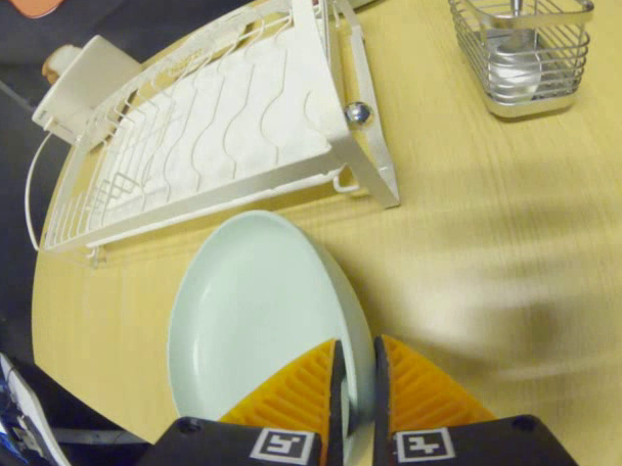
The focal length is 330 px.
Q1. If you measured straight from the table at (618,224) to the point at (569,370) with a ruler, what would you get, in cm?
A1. 10.9

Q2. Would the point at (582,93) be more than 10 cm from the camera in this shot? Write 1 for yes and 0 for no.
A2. 1

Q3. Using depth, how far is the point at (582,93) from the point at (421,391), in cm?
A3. 27.1

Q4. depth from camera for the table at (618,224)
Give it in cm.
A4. 13.7

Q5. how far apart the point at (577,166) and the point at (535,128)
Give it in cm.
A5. 4.6

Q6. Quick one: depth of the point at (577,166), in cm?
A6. 16.3

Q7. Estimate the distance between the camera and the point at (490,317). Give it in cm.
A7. 16.1

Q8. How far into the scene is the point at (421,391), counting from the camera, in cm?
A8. 9.3

